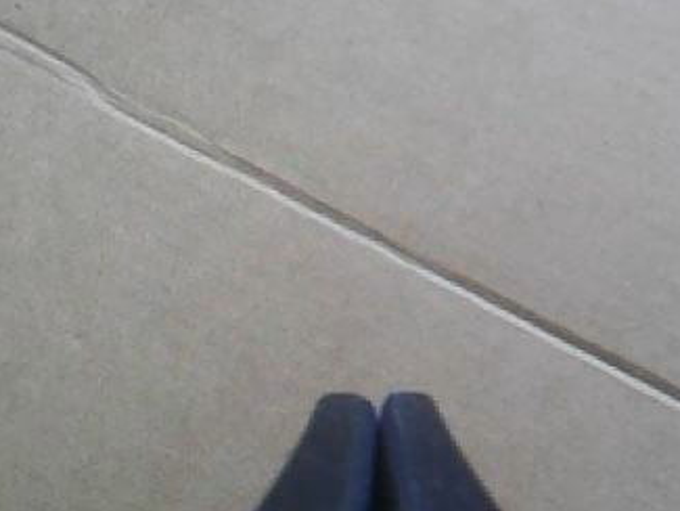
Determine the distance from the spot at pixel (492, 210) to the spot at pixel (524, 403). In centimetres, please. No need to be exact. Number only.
4
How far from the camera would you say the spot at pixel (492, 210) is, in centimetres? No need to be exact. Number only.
21
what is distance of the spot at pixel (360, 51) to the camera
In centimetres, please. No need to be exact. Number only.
22
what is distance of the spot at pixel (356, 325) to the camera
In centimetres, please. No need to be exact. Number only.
21
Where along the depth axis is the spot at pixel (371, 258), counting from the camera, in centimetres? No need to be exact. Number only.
21
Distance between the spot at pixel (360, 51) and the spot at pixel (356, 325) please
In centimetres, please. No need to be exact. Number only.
6
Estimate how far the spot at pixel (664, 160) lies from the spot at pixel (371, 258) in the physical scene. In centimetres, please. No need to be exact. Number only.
6
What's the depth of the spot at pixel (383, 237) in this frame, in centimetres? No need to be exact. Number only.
21
